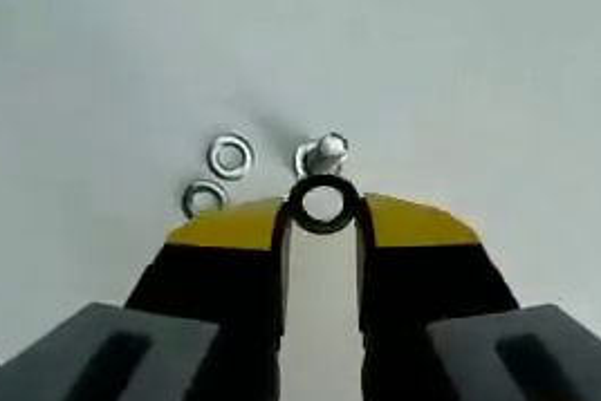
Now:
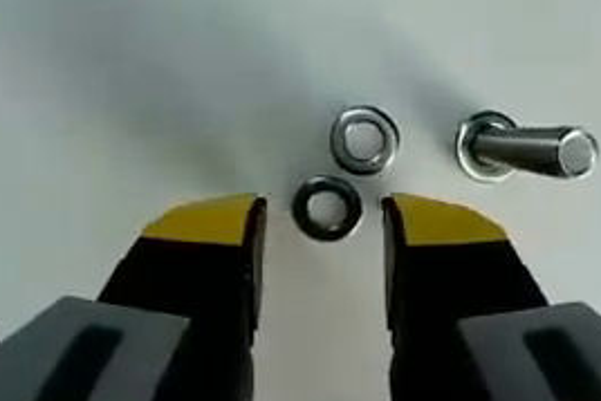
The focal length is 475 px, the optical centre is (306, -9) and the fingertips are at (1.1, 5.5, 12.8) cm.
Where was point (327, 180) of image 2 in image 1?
[206, 184]
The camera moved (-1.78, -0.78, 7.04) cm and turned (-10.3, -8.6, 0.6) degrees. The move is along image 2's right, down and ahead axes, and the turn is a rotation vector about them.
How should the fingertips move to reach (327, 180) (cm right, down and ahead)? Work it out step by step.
Same point in image 1: (206, 184)
Lens distortion: too large to triangulate
Depth ≈ 12.5 cm
Right of the camera ≈ 0.6 cm
Down from the camera ≈ 5.3 cm
Offset = (right, down, depth) - fingertips = (0.6, 5.3, 12.5) - (1.1, 5.5, 12.8) = (-0.5, -0.2, -0.3) cm
Would closing now pinch that exact spot? yes
